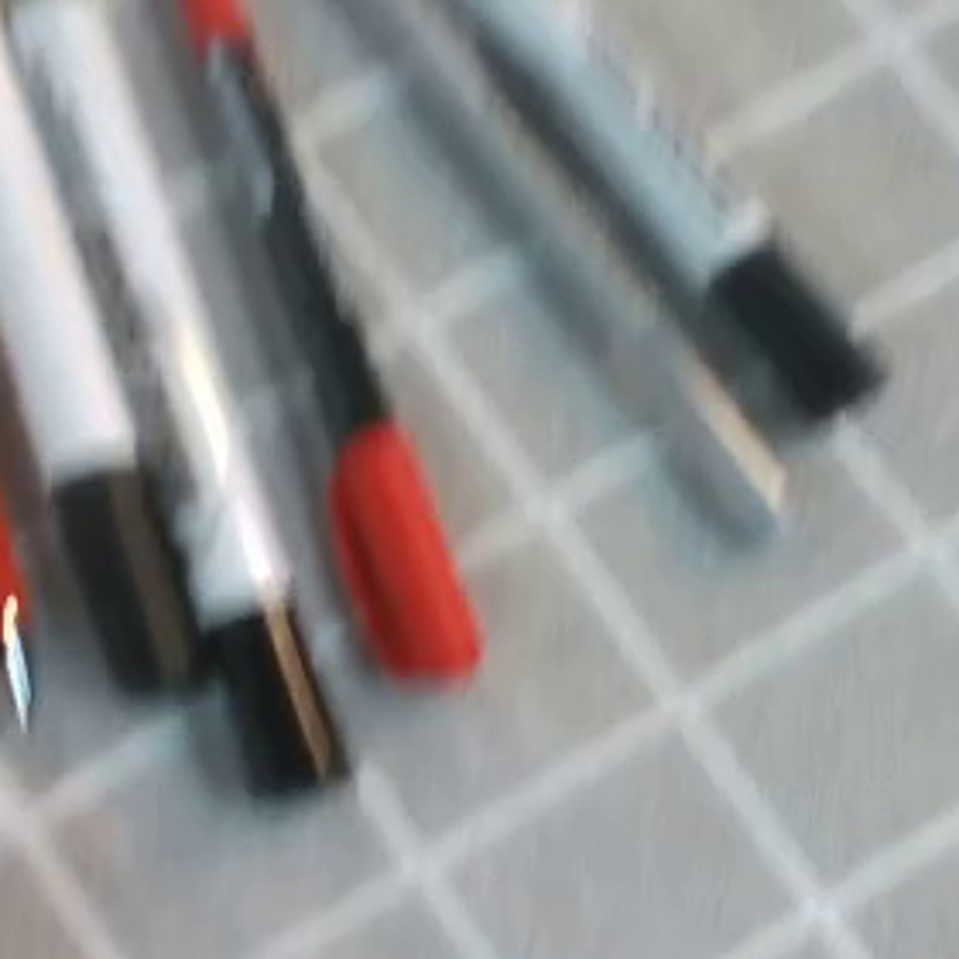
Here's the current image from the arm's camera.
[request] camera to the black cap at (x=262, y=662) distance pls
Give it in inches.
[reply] 12.3 in
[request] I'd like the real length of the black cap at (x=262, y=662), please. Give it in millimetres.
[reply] 27 mm
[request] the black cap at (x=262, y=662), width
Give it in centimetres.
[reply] 1.4 cm
